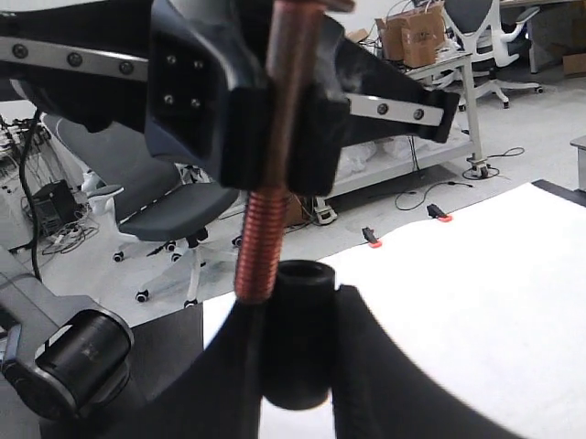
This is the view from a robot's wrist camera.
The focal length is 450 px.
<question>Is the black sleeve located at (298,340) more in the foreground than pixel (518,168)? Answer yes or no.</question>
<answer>Yes.</answer>
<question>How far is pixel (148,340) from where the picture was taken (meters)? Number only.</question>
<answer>0.661</answer>
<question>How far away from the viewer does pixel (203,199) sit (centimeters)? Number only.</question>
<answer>210.3</answer>
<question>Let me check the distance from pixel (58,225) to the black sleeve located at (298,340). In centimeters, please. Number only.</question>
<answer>382.1</answer>
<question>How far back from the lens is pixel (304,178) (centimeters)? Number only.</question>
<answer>9.3</answer>
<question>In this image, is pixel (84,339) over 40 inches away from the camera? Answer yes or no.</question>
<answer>No.</answer>
